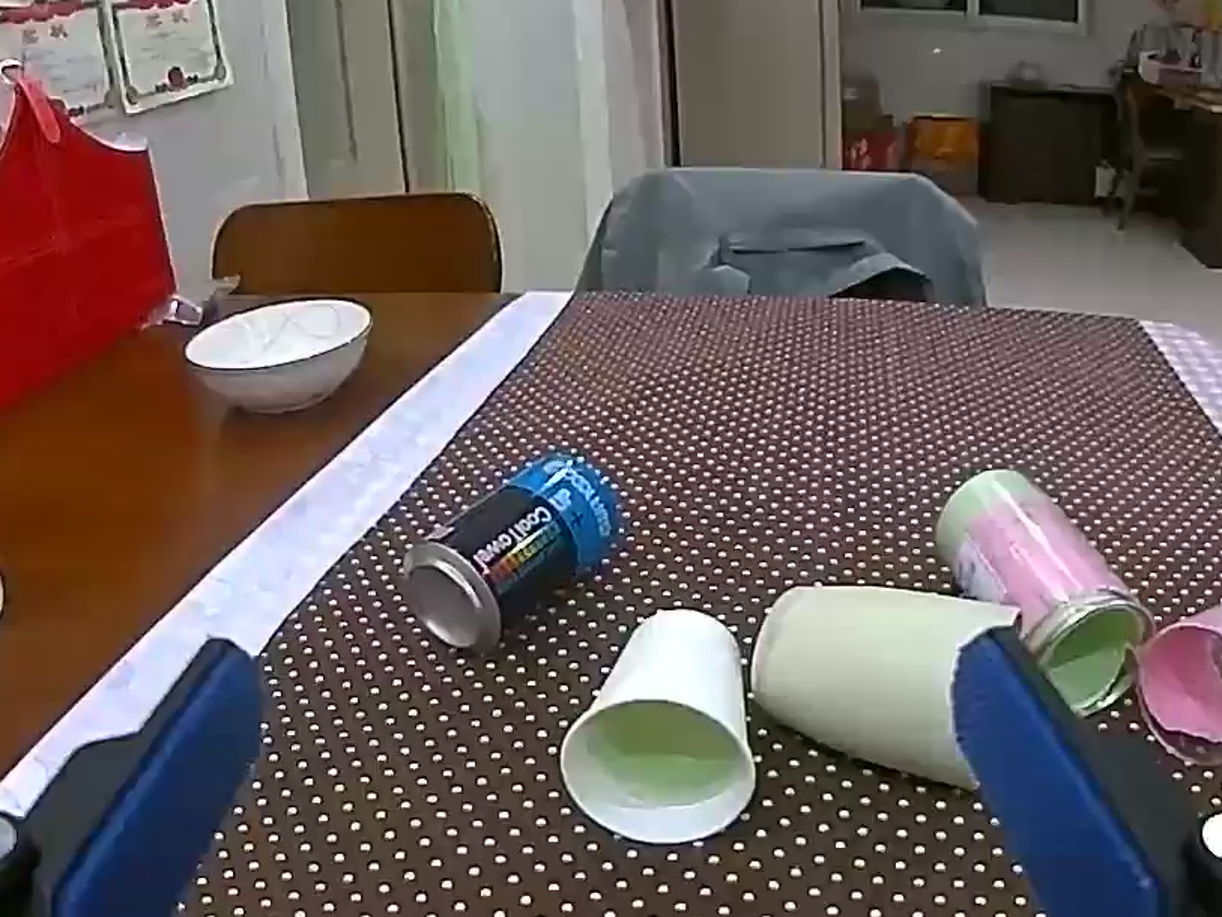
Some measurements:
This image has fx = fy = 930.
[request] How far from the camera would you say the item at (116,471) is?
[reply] Around 66.9 centimeters
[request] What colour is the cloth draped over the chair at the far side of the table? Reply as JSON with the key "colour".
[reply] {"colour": "grey"}
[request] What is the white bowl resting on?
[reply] The brown wooden tabletop
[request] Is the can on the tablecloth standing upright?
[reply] No, the can is lying on its side.
